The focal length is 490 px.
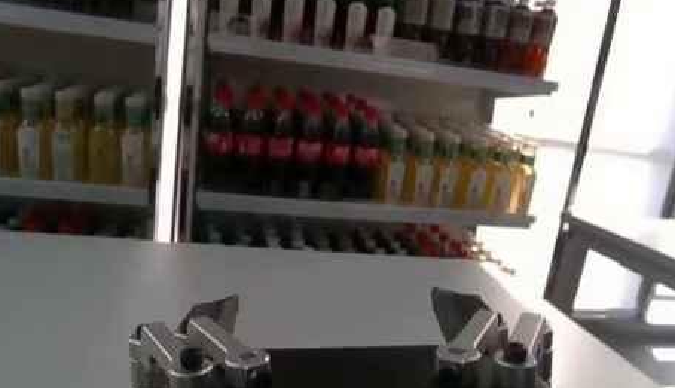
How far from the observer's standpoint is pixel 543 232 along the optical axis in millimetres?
2005

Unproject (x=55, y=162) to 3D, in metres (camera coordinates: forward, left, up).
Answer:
(1.070, 0.623, 0.069)

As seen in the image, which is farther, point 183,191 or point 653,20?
point 653,20

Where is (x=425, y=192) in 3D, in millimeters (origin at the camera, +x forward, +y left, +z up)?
(1257, -223, 3)

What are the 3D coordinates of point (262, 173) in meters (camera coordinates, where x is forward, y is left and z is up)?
(1.188, 0.182, 0.050)

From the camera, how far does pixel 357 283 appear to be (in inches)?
22.91

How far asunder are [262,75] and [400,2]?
0.46 meters

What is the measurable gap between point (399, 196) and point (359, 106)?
0.27 metres

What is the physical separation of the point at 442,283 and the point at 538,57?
89.7 cm

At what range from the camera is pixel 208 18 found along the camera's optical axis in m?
1.06

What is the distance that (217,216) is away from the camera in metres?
1.38

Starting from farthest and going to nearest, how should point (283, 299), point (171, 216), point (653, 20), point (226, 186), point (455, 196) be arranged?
point (653, 20) → point (455, 196) → point (226, 186) → point (171, 216) → point (283, 299)

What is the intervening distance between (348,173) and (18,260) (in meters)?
0.82

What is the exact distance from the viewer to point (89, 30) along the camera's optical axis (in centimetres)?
102.0

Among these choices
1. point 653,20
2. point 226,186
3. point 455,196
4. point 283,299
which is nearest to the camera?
point 283,299

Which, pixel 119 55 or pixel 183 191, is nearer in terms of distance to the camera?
pixel 183 191

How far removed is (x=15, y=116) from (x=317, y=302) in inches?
36.30

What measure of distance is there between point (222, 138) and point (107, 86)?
0.39m

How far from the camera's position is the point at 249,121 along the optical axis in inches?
45.00

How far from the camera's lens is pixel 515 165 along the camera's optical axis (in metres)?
1.29

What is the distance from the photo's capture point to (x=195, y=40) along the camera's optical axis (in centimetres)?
101.7

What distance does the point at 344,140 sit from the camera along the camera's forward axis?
119.0 cm

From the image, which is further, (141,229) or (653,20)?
(653,20)
